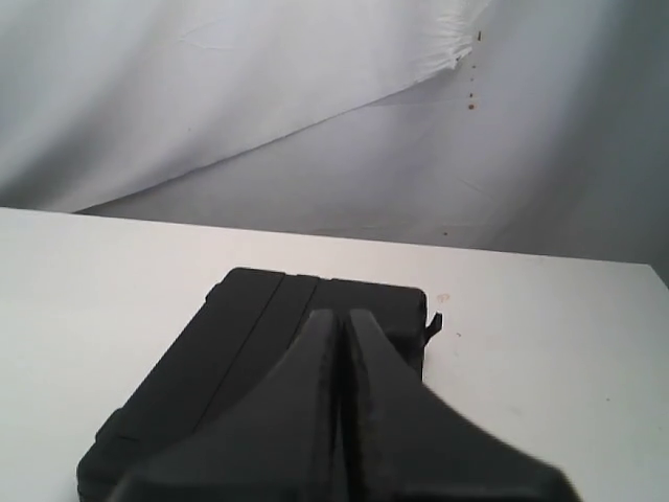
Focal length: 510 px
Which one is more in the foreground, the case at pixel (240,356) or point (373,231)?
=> the case at pixel (240,356)
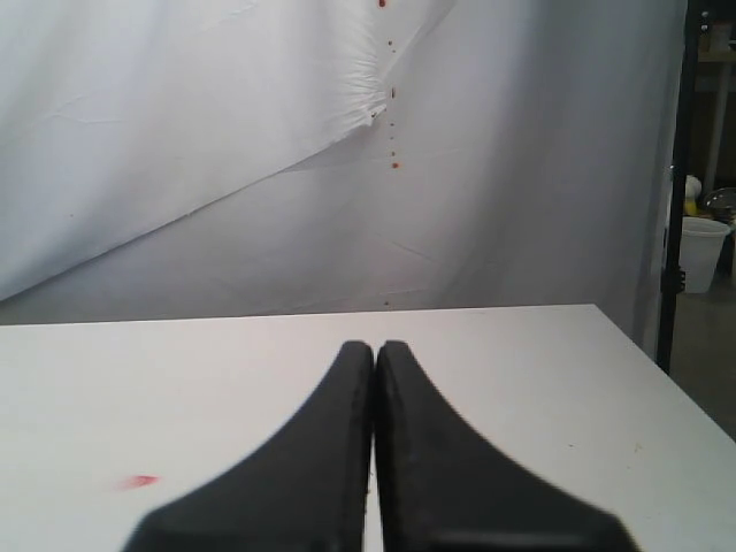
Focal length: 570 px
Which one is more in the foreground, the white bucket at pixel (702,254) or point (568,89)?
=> point (568,89)
